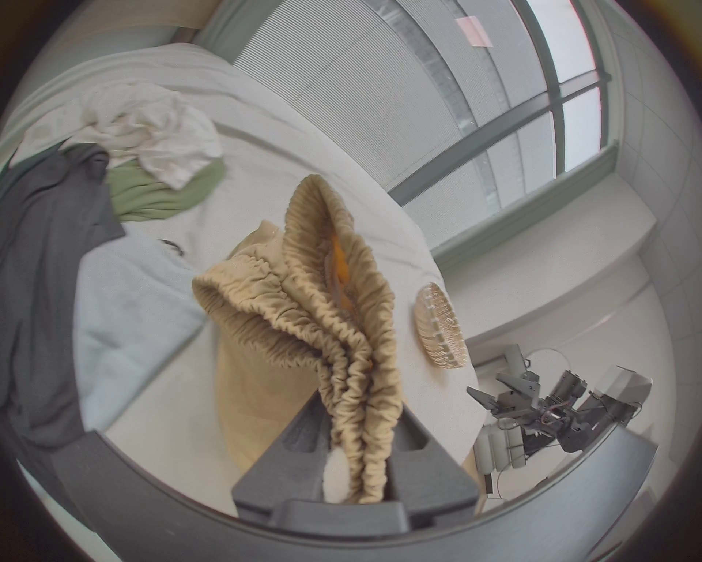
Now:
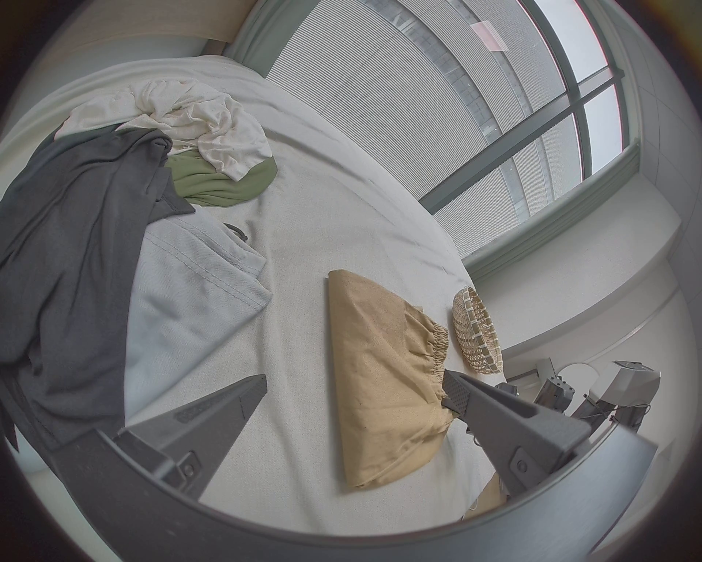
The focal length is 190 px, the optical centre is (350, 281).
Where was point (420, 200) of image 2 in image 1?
[391, 191]
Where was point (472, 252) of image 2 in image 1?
[441, 243]
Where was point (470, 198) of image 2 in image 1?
[441, 191]
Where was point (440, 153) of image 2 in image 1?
[412, 144]
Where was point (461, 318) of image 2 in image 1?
[422, 315]
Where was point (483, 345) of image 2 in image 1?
[443, 342]
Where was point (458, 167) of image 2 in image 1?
[431, 159]
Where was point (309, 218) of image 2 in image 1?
[256, 222]
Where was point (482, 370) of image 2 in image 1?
[444, 365]
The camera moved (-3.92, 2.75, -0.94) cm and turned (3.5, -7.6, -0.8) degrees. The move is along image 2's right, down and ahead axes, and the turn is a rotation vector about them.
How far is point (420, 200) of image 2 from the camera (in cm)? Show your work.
In image 1: (391, 191)
Lens distortion: small
Corrected for the turn = (391, 191) rotated by (-3.5, 7.6, 0.8) degrees = (418, 202)
Parallax in x = 418 − 420 = -2 px, too small to triangulate
Estimated depth ≈ 135.6 cm
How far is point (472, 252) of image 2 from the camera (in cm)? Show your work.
In image 1: (441, 243)
Lens distortion: too large to triangulate
Estimated depth ≈ 161.1 cm
